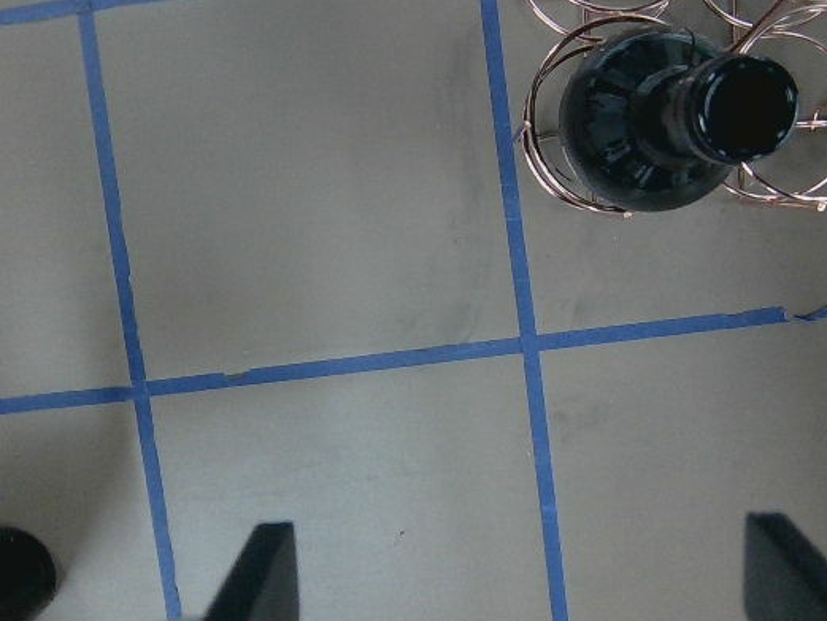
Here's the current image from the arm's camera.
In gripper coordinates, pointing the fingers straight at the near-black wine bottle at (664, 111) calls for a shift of 4.8 centimeters to the right and 9.8 centimeters up.
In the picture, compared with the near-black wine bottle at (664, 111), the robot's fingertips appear lower.
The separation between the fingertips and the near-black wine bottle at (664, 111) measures 12.8 centimeters.
